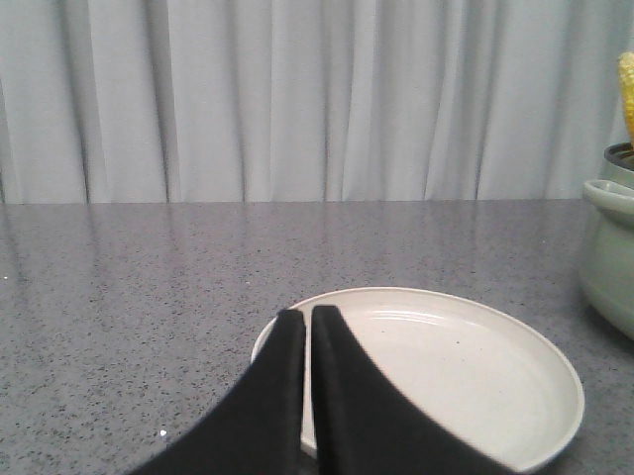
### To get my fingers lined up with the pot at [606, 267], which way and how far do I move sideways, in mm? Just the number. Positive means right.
224

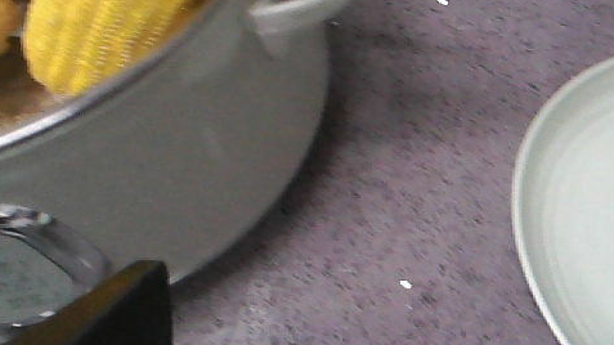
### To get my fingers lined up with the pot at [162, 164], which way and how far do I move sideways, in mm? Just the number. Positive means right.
-80

